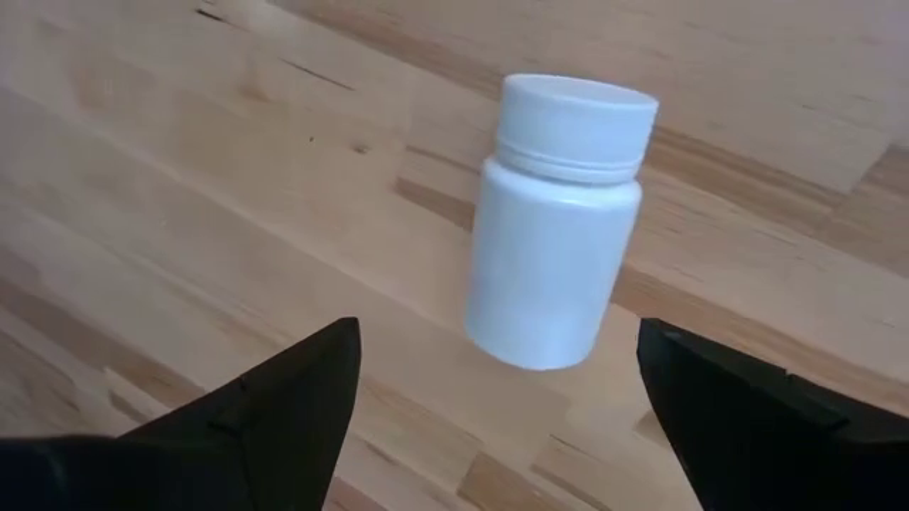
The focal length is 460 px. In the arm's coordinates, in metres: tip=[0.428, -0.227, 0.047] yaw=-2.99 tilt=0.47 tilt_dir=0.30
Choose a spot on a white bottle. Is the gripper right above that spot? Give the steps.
White bottle: at (560, 193)
Going straight down, the gripper lands at: (520, 317)
Gap right in the picture ≈ 0.007 m
Gap up in the picture ≈ 0.033 m
Picture right, in the arm's axes = (cos(yaw), sin(yaw)) = (cos(-2.99), sin(-2.99)) = (-0.989, -0.151)
Picture up, in the arm's axes = (-sin(yaw), cos(yaw)) = (0.151, -0.989)
Move = gap right * picture right + gap up * picture up = 0.007 * (-0.989, -0.151) + 0.033 * (0.151, -0.989) = (-0.002, -0.034) m
New position = tip + move = (0.428, -0.227) + (-0.002, -0.034) = (0.426, -0.261) m
Distance to move = sqrt((-0.002)^2 + (-0.034)^2) = 0.034 m
Lined up (within 0.02 m)? 0.034 >= 0.02, so no
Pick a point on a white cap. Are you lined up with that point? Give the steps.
White cap: at (575, 122)
Going straight down, the gripper lands at: (520, 317)
Gap right in the picture ≈ 0.008 m
Gap up in the picture ≈ 0.048 m
Picture right, in the arm's axes = (cos(yaw), sin(yaw)) = (cos(-2.99), sin(-2.99)) = (-0.989, -0.151)
Picture up, in the arm's axes = (-sin(yaw), cos(yaw)) = (0.151, -0.989)
Move = gap right * picture right + gap up * picture up = 0.008 * (-0.989, -0.151) + 0.048 * (0.151, -0.989) = (-0.001, -0.049) m
New position = tip + move = (0.428, -0.227) + (-0.001, -0.049) = (0.427, -0.276) m
Distance to move = sqrt((-0.001)^2 + (-0.049)^2) = 0.049 m
Lined up (within 0.02 m)? 0.049 >= 0.02, so no
